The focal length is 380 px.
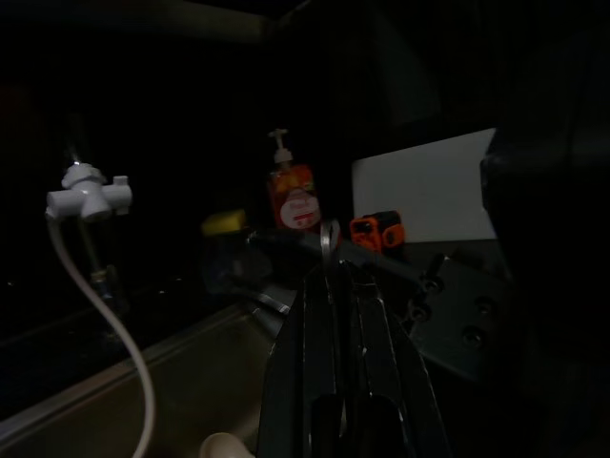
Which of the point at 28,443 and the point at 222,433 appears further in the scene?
the point at 222,433

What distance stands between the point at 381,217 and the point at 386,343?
621 mm

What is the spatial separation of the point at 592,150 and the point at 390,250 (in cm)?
60.7

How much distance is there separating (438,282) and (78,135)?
1.567ft

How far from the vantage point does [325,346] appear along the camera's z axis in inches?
2.94

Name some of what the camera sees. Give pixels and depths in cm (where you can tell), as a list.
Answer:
- yellow sponge (225, 221): 70.6 cm
- white hose (139, 362): 53.5 cm
- orange pump bottle (292, 195): 71.7 cm
- white fitting (89, 195): 42.1 cm
- white panel (419, 197)

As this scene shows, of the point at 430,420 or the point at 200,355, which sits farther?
the point at 200,355

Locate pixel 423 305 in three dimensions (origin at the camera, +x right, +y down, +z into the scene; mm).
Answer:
(35, 21, 109)

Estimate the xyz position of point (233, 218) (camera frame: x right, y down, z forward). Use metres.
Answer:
(-0.130, -0.025, 0.712)

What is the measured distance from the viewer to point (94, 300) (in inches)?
19.92

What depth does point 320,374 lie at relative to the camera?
0.070 meters

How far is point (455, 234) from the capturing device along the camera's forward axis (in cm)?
71.2

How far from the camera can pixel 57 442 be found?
465mm

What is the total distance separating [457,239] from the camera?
2.330 ft

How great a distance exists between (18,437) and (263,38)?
842 mm

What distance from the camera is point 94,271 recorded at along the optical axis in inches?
21.78

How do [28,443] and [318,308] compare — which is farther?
[28,443]

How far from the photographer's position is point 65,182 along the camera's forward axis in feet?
1.378
